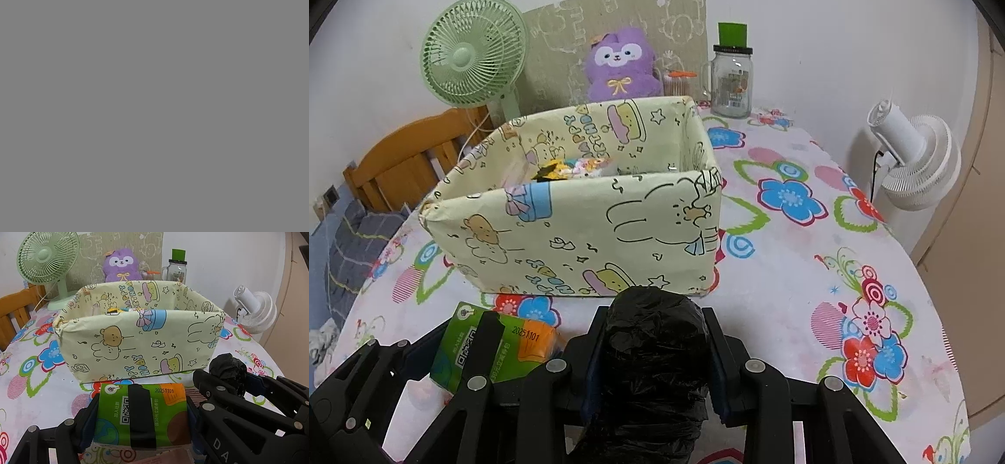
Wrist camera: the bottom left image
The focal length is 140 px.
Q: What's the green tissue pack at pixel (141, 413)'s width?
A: It measures about 2 cm.
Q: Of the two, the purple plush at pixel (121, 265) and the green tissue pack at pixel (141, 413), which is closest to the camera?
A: the green tissue pack
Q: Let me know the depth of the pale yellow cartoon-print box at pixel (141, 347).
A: Maybe 14 cm.
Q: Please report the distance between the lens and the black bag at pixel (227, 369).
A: It's 10 cm away.
